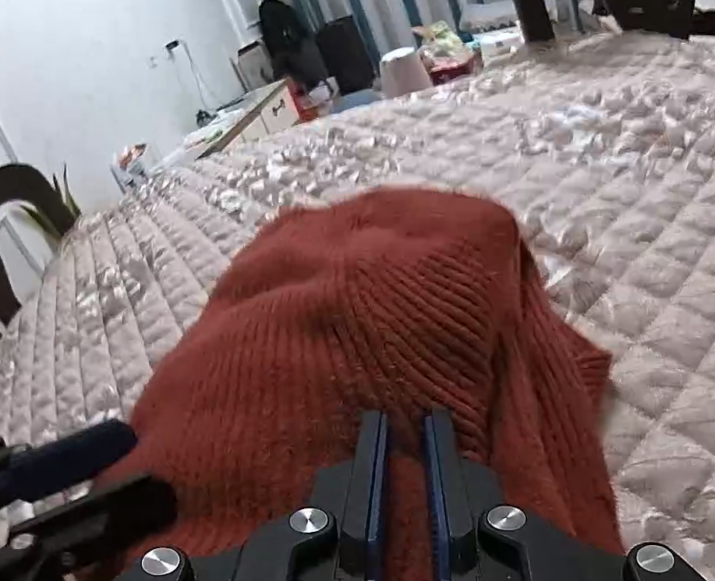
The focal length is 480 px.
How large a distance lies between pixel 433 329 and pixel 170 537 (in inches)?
3.92

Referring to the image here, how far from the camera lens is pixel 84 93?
5.912ft

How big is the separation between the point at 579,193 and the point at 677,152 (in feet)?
0.298

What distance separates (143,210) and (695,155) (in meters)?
0.623

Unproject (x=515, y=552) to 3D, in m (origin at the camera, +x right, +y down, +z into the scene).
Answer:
(0.026, 0.044, 0.069)

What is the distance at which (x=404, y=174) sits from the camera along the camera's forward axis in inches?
15.12

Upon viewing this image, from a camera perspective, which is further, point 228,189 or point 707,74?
point 228,189

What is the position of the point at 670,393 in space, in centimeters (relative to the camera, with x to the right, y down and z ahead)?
(12.0, 3.9, 15.4)

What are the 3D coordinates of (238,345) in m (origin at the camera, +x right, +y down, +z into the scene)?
(-0.040, 0.018, 0.158)

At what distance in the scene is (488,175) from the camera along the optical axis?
334 millimetres

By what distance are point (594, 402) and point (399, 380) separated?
0.077 m

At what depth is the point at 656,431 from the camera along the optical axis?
145mm

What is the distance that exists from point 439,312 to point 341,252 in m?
0.055

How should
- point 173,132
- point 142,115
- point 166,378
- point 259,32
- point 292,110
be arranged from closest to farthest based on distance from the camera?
point 166,378, point 142,115, point 173,132, point 292,110, point 259,32

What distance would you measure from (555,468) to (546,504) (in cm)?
1.6

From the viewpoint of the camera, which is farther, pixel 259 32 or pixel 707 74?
pixel 259 32

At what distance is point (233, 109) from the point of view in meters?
2.617

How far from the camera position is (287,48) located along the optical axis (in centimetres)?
343.6

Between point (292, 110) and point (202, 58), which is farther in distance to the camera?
point (292, 110)

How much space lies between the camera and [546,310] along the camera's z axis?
0.529 feet

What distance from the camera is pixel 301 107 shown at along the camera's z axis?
325.1cm

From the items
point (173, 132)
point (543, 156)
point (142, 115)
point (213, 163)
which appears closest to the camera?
point (543, 156)

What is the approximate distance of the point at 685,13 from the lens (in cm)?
45.9
